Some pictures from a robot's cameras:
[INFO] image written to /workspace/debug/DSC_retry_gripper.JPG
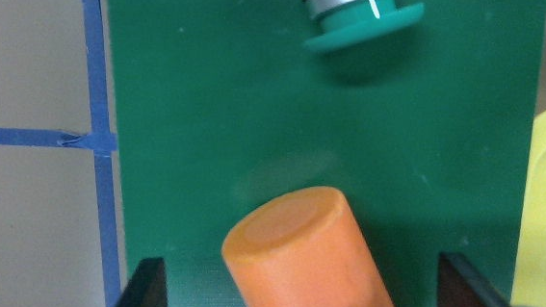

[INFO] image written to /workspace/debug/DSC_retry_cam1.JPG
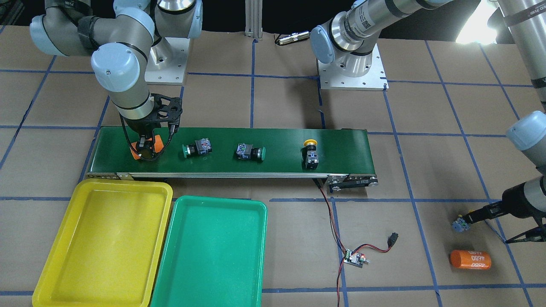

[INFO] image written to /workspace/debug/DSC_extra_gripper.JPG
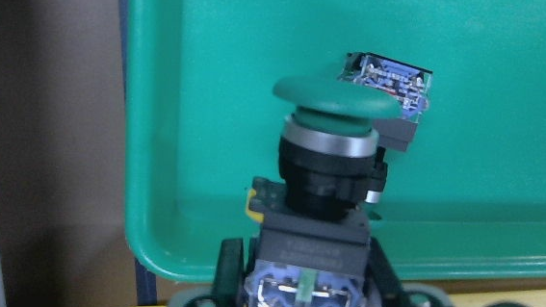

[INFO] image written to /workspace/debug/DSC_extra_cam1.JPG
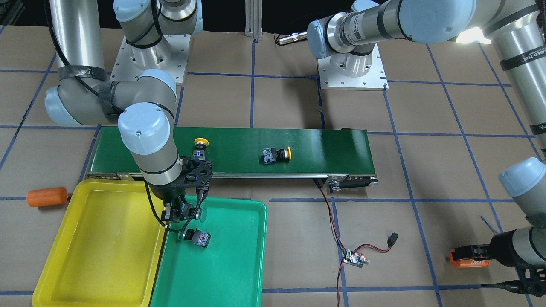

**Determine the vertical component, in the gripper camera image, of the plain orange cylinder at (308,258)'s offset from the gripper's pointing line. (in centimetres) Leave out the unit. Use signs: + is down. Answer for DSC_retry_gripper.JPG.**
-1.6

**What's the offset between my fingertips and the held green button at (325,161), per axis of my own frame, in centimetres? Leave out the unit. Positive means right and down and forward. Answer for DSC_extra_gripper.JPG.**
+0.6, -4.5, -2.5

